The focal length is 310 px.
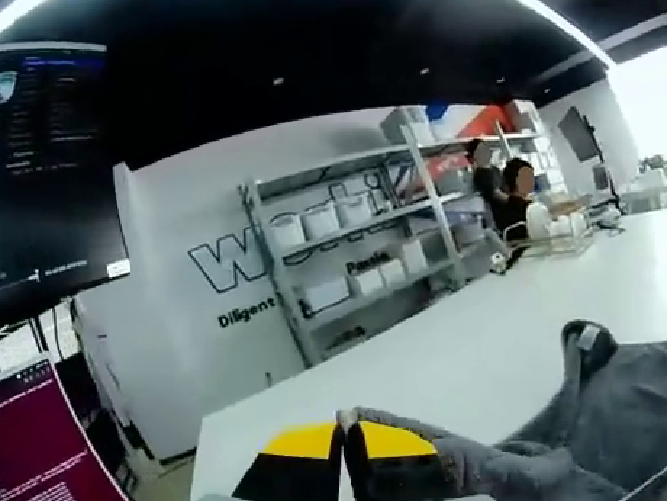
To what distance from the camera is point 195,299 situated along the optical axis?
248.9cm

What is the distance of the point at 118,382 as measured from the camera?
1800 millimetres

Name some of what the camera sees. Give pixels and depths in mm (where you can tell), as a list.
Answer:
- grey towel (601, 420)
- white table (456, 356): 715 mm

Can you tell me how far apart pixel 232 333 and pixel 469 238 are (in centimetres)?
265.9

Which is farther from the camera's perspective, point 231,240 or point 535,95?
point 535,95

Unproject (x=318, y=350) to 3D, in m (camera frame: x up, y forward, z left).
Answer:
(-0.898, 2.673, 0.142)

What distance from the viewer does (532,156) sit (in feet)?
11.912

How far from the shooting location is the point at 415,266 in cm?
283.8

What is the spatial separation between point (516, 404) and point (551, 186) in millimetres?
4821

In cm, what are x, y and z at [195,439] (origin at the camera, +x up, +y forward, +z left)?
(-160.5, 212.6, 124.8)

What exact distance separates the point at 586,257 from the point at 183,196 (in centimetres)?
296.5

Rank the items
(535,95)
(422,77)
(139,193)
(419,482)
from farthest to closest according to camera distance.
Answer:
(535,95) > (422,77) > (139,193) > (419,482)

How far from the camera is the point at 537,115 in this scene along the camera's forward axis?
4.114 metres

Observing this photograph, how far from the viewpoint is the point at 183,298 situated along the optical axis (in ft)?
8.044

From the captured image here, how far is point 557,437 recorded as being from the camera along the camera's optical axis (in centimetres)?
28.4

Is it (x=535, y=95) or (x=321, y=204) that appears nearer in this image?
(x=321, y=204)

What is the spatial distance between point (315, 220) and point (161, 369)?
1.793 m

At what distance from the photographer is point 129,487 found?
1.405 meters
